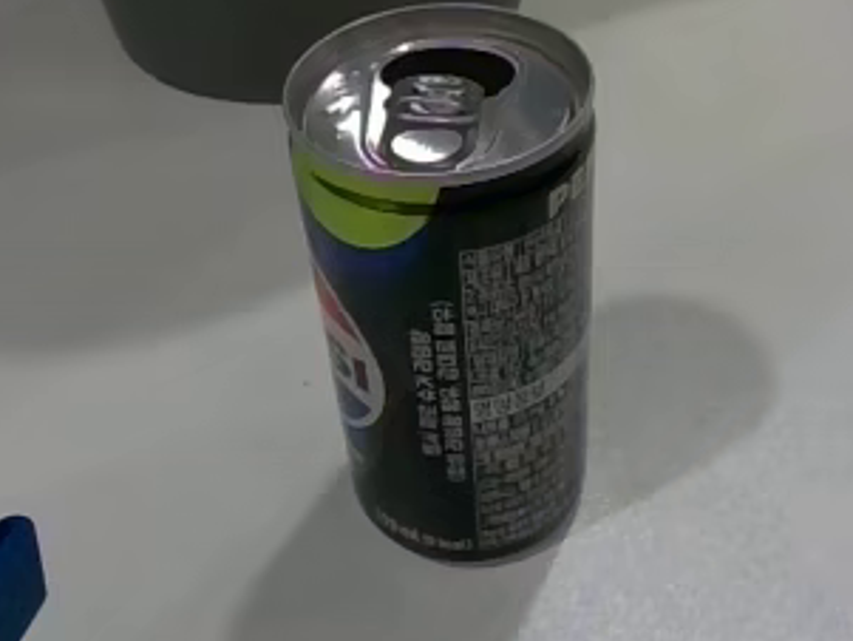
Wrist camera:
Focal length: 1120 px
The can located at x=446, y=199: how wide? 4.8 centimeters
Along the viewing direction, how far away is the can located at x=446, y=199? 17.2 centimeters
